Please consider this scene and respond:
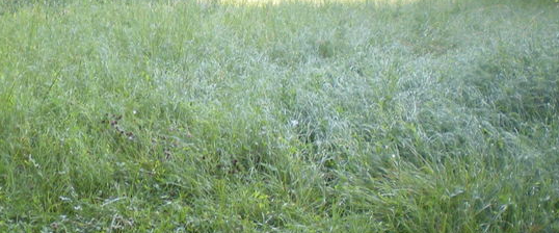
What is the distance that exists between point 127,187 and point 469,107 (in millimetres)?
2759

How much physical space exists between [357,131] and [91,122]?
1.90 meters

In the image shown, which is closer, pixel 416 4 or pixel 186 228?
pixel 186 228

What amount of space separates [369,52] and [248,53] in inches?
47.8

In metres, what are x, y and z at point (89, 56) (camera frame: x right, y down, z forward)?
(-1.78, -0.56, 6.04)

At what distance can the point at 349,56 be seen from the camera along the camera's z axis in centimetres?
659

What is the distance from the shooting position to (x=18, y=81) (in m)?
5.11

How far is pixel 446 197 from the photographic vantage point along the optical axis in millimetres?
3851

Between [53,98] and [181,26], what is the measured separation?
8.30 ft

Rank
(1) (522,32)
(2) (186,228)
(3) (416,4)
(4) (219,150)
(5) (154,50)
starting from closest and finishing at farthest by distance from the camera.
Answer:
(2) (186,228) → (4) (219,150) → (5) (154,50) → (1) (522,32) → (3) (416,4)

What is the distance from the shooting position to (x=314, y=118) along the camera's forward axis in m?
4.92

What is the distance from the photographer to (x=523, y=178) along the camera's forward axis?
4.07m

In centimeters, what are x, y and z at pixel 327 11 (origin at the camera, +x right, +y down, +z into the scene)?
(61, -136, 874)

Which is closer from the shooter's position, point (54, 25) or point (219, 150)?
point (219, 150)

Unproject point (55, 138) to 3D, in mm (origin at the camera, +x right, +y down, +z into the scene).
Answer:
(-1483, 146, 4223)

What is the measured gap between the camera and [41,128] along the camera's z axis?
4.41 meters

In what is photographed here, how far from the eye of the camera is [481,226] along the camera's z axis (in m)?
3.73

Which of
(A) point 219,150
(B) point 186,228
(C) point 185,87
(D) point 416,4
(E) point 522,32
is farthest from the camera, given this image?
(D) point 416,4

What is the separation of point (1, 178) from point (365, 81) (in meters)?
3.12

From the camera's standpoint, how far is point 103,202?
12.3 ft

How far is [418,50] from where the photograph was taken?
7241mm

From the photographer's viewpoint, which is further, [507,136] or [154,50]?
[154,50]

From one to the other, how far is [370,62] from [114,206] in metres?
3.37
